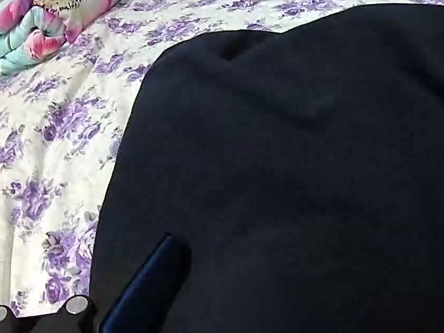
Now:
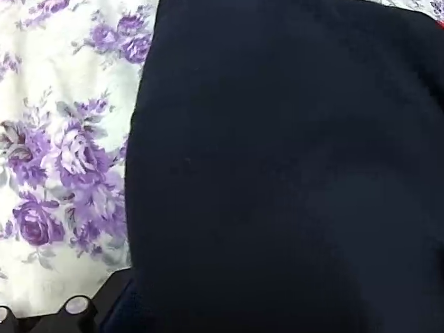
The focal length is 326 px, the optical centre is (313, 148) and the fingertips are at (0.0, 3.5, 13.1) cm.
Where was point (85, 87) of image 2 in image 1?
[103, 194]
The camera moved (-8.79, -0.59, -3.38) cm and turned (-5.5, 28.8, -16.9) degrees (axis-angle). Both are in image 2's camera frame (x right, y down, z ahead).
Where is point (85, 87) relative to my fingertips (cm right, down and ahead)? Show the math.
Same point in image 1: (103, 194)
Lens distortion: too large to triangulate
Estimated depth ≈ 12.0 cm
Right of the camera ≈ -10.4 cm
Down from the camera ≈ -2.8 cm
Offset = (right, down, depth) - fingertips = (-10.4, -2.8, 12.0) - (0.0, 3.5, 13.1) = (-10.4, -6.3, -1.1) cm
Between the fingers? no
